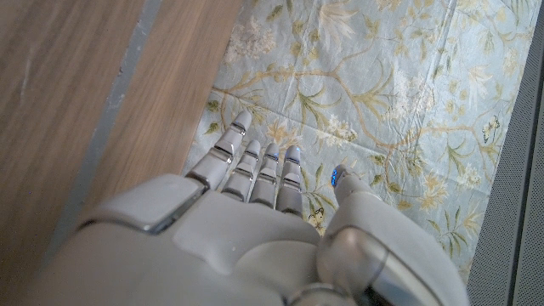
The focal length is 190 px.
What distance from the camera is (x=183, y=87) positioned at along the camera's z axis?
0.304 m

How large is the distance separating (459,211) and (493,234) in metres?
0.167

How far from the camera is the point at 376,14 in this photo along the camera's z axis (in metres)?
0.459

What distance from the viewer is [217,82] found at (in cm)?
44.9

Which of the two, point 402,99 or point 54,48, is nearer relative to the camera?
point 54,48

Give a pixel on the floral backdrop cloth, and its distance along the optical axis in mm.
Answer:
[382,94], 473 mm

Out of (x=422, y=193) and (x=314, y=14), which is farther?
(x=422, y=193)

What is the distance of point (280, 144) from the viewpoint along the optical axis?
18.17 inches

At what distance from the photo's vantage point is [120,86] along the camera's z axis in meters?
0.179

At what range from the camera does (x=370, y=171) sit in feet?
1.612

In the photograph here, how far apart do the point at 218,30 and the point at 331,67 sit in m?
0.268

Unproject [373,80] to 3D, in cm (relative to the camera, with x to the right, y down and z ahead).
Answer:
(24.2, -18.1, 46.8)

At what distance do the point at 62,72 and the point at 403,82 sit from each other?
594mm

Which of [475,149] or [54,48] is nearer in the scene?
[54,48]

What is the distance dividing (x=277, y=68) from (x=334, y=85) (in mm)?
144

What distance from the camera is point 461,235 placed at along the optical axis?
553mm

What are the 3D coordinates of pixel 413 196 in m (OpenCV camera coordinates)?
(0.372, 0.093, 0.510)

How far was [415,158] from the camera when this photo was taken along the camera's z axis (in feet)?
1.635
